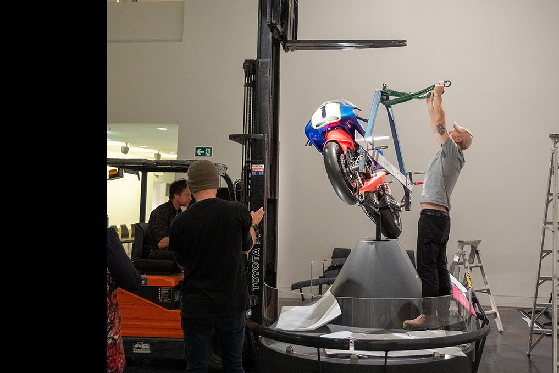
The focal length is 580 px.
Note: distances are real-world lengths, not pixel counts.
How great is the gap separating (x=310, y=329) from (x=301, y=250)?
4442mm

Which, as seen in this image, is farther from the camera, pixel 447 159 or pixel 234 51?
pixel 234 51

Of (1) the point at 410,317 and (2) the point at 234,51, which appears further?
(2) the point at 234,51

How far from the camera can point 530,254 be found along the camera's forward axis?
7.84 metres

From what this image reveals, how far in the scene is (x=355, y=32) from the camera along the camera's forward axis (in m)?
8.49

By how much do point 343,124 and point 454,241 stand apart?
13.2 feet

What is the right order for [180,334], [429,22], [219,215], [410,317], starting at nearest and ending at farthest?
[219,215] → [410,317] → [180,334] → [429,22]

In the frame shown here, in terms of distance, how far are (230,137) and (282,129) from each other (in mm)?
4024

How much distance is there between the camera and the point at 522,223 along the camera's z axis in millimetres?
7877

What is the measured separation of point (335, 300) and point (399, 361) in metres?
0.69

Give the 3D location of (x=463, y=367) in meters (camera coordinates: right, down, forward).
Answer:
(1.29, 1.27, 4.02)

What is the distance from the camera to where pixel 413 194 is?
8.34m

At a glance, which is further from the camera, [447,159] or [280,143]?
[280,143]

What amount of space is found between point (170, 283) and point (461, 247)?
11.5 ft

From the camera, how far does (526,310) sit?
7484 millimetres

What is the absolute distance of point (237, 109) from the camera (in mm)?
8921

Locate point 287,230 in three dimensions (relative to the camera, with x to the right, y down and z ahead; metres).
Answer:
(0.12, 0.64, 8.68)

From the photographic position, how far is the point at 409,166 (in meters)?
8.33

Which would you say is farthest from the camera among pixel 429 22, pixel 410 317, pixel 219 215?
pixel 429 22

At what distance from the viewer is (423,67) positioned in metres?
8.22

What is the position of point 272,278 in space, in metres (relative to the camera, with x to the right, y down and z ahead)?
(-0.06, 0.81, 5.25)

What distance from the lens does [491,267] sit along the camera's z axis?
7.97 metres

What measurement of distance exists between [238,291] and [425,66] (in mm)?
5848
